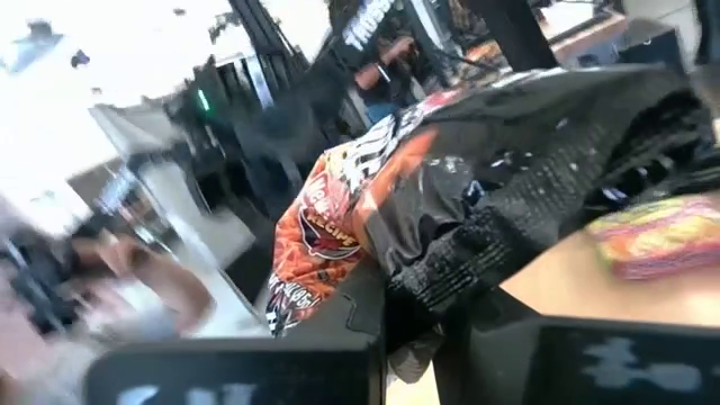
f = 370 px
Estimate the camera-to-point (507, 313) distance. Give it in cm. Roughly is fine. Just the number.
6

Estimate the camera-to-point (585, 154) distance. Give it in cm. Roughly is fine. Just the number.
7

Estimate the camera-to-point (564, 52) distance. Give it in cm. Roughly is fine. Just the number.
146

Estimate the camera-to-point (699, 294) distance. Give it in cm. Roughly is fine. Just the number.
36

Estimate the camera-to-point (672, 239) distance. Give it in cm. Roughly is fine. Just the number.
38

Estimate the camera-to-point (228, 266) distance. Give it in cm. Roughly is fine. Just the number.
247

